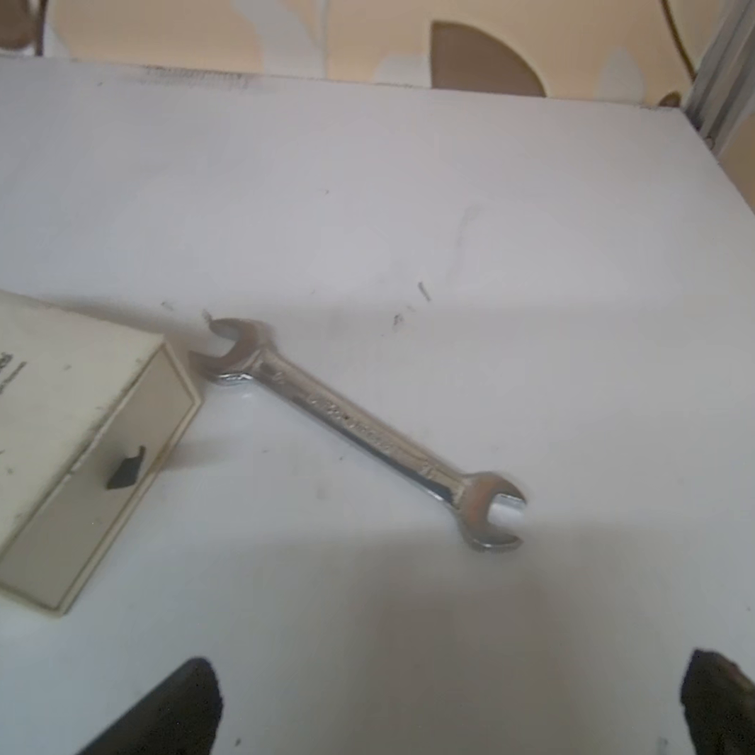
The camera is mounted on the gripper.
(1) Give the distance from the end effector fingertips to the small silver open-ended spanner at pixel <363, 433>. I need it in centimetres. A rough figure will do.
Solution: 10 centimetres.
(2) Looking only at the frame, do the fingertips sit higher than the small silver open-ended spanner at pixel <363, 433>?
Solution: No.
